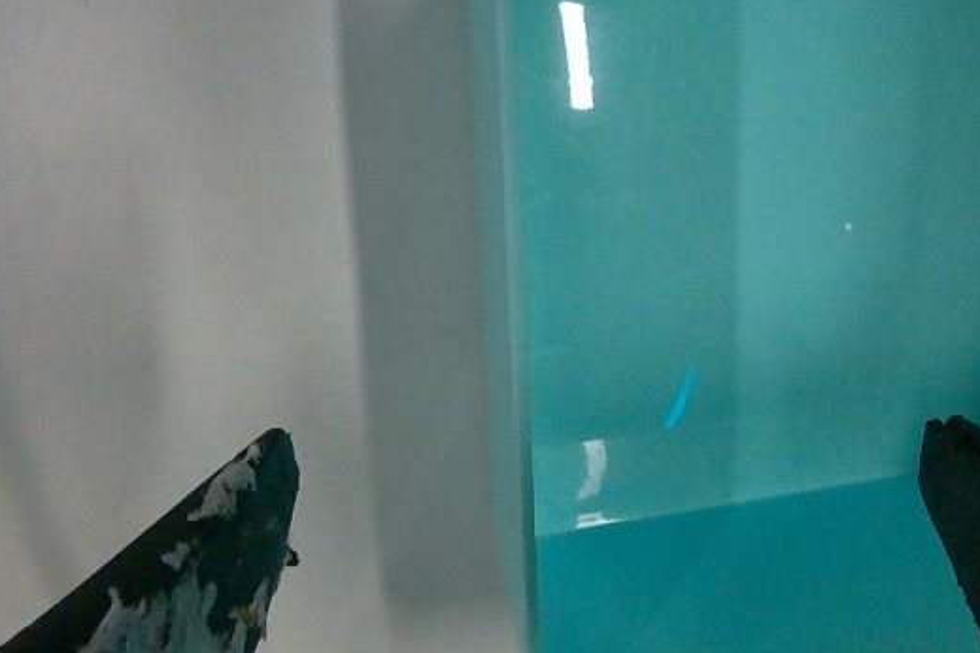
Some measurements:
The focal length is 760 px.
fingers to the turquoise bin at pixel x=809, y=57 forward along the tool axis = 21 centimetres
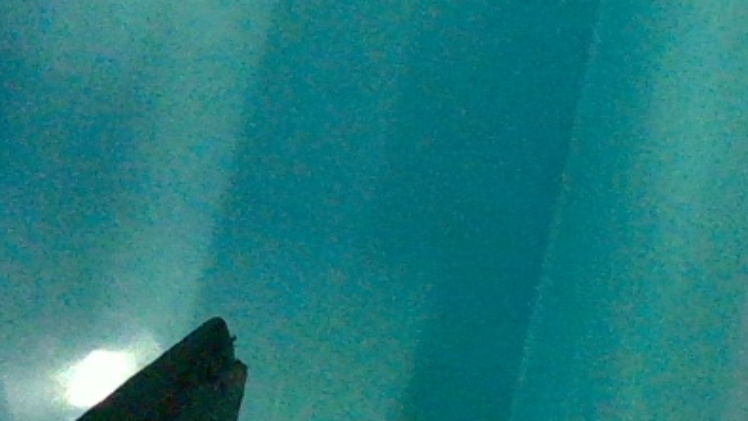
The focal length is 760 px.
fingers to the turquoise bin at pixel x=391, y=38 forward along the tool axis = 8 centimetres
